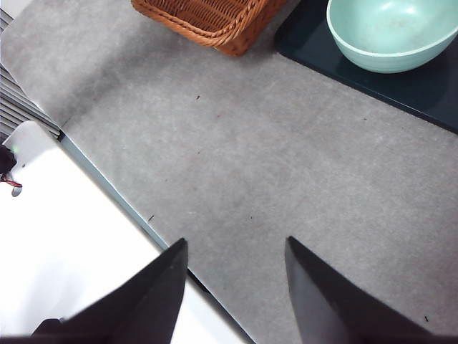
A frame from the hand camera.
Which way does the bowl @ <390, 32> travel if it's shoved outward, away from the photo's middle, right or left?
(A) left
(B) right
(B) right
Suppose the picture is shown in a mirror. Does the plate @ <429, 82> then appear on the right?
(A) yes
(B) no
(B) no
